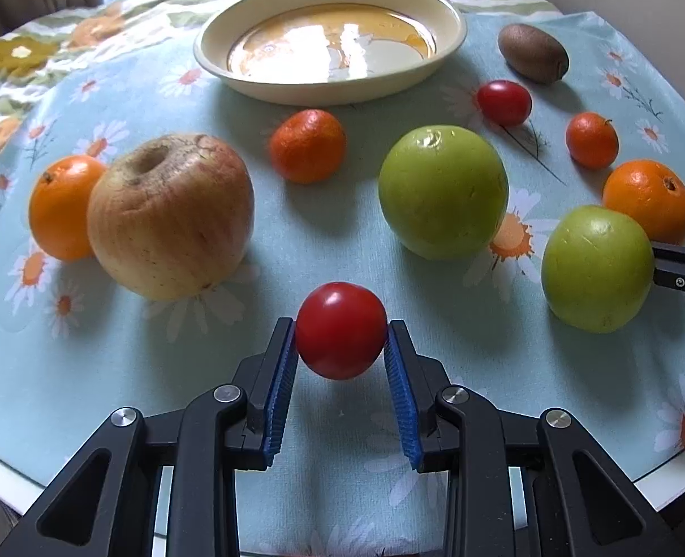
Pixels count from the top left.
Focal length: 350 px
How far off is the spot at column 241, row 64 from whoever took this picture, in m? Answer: 0.216 metres, roughly.
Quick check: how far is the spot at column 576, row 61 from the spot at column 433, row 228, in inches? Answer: The distance is about 11.0 inches.
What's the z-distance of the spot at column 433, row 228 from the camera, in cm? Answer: The camera is 12.2 centimetres from the spot at column 433, row 228.
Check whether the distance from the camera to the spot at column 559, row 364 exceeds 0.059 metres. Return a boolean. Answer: True
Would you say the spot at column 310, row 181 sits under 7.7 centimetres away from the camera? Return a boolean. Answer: False
